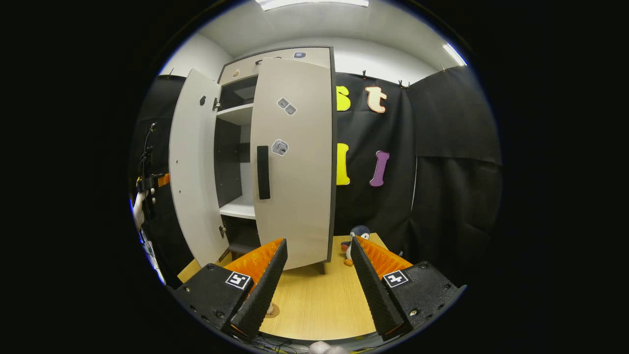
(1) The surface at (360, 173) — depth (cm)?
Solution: roughly 100.7 centimetres
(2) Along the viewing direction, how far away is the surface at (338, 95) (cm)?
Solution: roughly 86.8 centimetres
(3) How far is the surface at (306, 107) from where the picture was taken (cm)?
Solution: roughly 39.6 centimetres
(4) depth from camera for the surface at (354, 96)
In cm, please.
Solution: roughly 87.2 centimetres
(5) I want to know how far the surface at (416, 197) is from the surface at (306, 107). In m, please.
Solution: roughly 1.118 metres
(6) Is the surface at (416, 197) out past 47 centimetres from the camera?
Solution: yes
